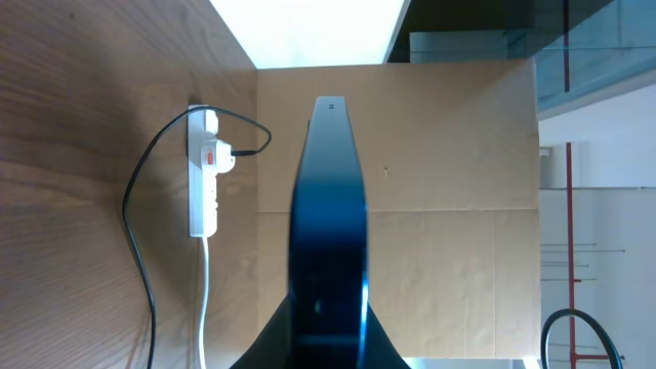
Is the spot at pixel (54,207) nearer to the point the photo was taken from than the spot at pixel (551,217)? -> Yes.
Which is nearer to the camera, would you say: the spot at pixel (109,290) or the spot at pixel (214,101)? -> The spot at pixel (109,290).
which is nearer, the spot at pixel (151,71) or the spot at pixel (275,278) -> The spot at pixel (151,71).
